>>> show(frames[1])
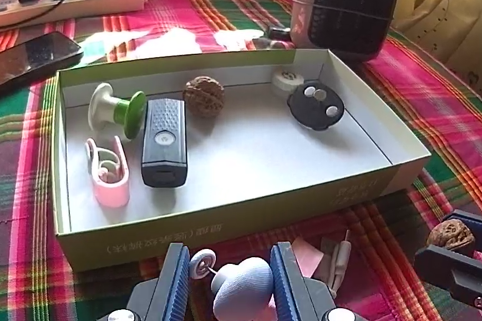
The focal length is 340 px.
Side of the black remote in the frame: left.
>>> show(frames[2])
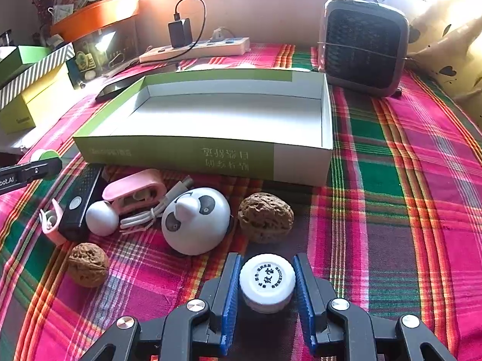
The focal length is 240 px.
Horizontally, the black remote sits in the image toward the left.
